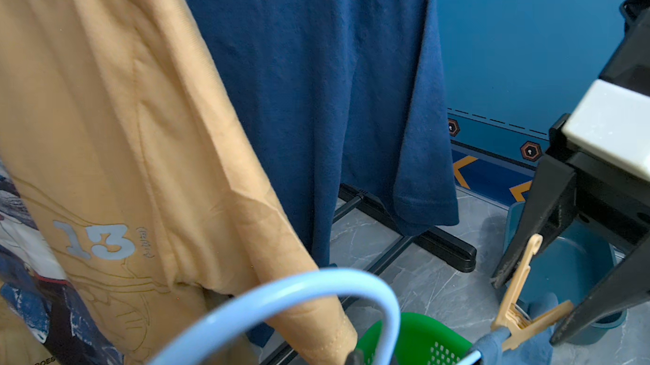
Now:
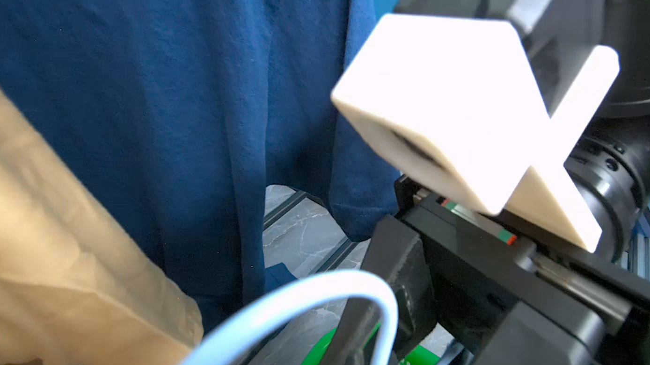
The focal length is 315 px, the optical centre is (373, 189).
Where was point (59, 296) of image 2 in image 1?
[260, 209]
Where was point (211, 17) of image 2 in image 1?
[315, 48]
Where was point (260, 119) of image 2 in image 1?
[342, 125]
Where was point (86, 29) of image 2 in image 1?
[223, 58]
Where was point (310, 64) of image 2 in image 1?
[385, 82]
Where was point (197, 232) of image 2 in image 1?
hidden
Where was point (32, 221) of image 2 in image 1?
[253, 161]
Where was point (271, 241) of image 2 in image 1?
hidden
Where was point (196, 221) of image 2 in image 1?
hidden
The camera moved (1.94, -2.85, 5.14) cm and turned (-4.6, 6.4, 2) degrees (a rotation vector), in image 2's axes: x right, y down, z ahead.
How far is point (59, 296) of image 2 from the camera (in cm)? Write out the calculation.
In image 1: (260, 209)
Lens distortion: small
Corrected for the turn = (260, 209) rotated by (4.6, -6.4, -2) degrees = (219, 189)
Shift in x = 219 - 59 = 160 px
Pixels from centre = 219 - 373 = -154 px
Depth = (focal length · move right - pixels from centre · move ahead) / shift = (315 · 1.94 - (-154) · 5.14) / 160 = (611.1 - (-791.56)) / 160 = 1402.66 / 160 = 8.8 cm
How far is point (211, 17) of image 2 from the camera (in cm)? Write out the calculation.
In image 1: (315, 48)
Lens distortion: small, but non-square pixels can throw off triangulation
Estimated depth ≈ 19.4 cm
